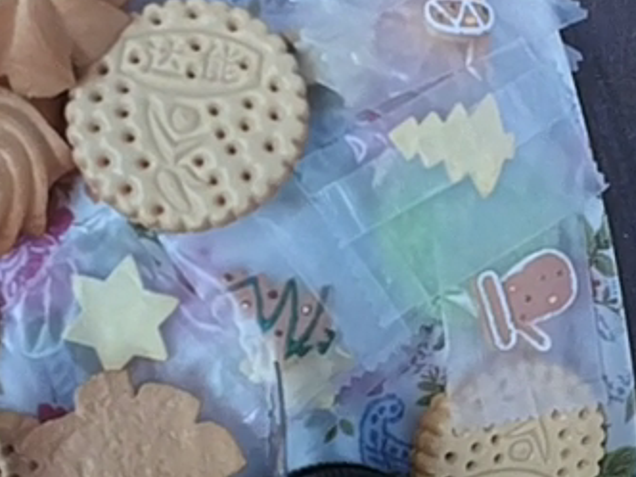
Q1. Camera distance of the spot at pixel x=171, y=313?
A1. 127 millimetres

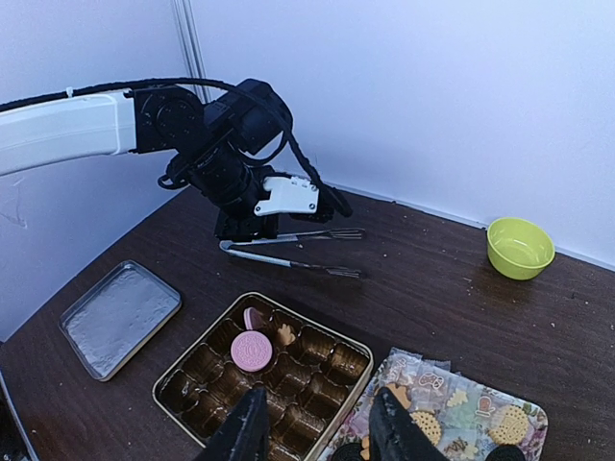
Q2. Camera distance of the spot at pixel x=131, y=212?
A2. 671 millimetres

